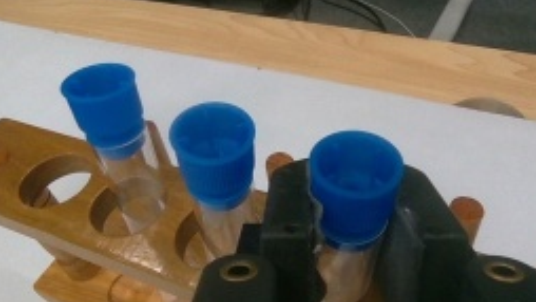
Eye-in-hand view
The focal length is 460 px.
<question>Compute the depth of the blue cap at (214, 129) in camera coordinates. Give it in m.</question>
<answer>Looks like 0.09 m.</answer>
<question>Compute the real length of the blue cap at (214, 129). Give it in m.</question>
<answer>Around 0.02 m long.</answer>
